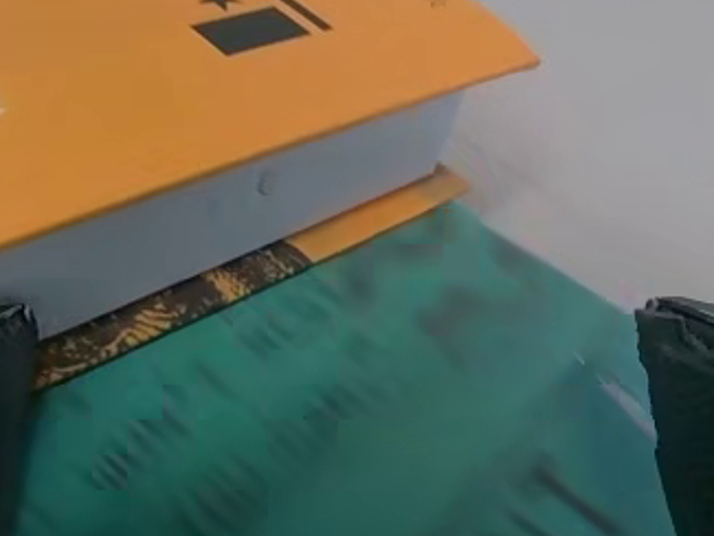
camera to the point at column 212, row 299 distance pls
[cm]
12.4 centimetres
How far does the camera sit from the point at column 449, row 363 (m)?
0.130 metres
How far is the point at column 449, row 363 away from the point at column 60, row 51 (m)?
0.071 metres
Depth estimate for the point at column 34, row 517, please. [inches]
3.7 inches
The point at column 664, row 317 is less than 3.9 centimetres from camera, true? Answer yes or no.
No
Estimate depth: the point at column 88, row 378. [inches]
4.3 inches
